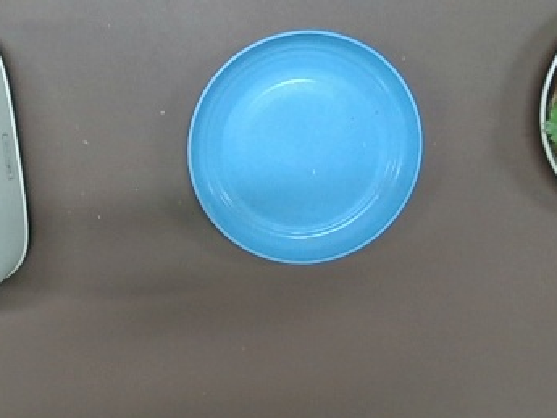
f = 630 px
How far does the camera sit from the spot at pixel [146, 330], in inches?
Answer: 22.9 in.
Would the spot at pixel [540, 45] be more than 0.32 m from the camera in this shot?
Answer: Yes.
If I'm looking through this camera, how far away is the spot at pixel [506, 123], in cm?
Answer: 57.3 cm.
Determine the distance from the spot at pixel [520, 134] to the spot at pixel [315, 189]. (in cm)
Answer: 18.7 cm.
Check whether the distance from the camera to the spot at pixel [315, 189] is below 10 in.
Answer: No.
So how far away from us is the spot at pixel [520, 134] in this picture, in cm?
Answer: 57.7 cm.
